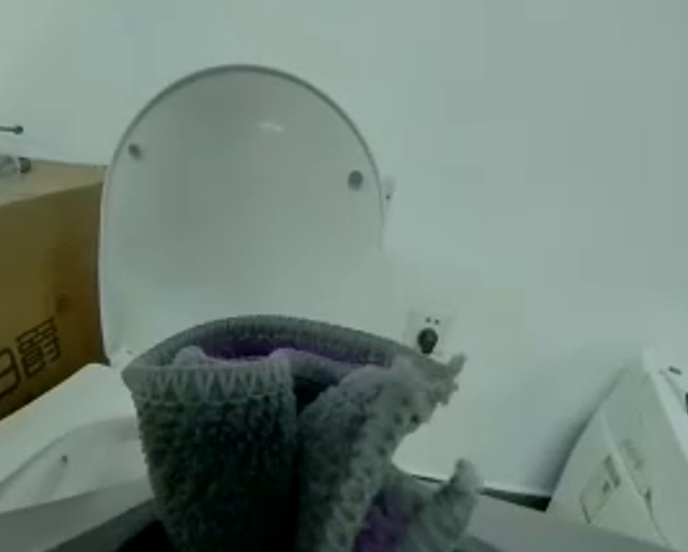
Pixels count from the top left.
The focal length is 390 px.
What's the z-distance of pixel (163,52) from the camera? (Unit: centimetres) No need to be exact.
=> Estimated at 59 centimetres.
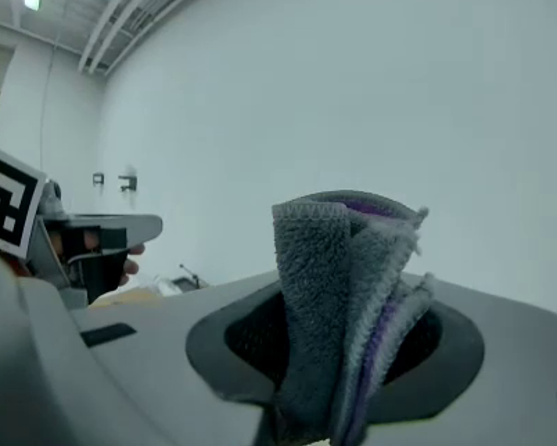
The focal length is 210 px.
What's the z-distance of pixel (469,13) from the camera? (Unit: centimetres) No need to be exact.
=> Estimated at 24 centimetres.
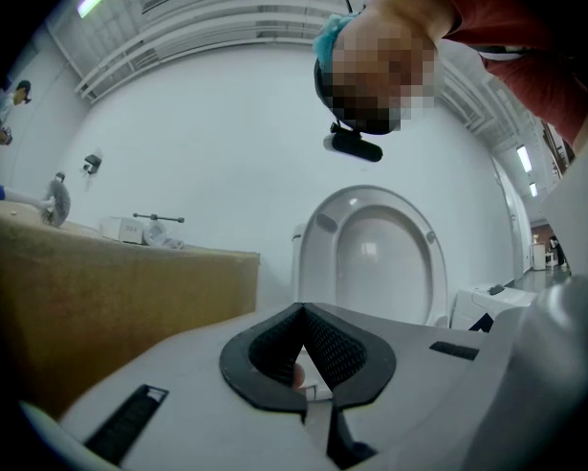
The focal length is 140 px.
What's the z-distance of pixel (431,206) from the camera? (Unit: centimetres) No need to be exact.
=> Estimated at 56 centimetres.
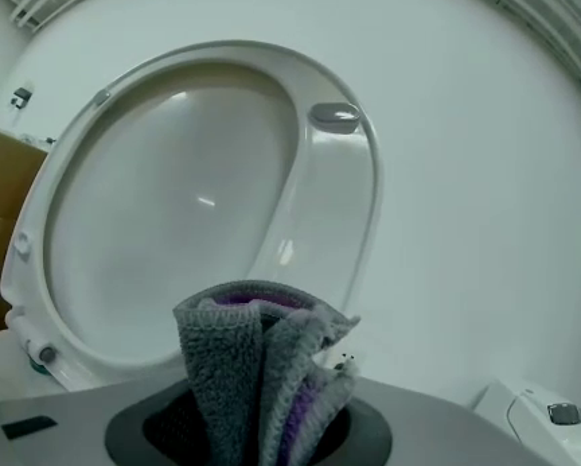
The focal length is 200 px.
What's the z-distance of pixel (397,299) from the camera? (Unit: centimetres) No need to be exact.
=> Estimated at 13 centimetres.
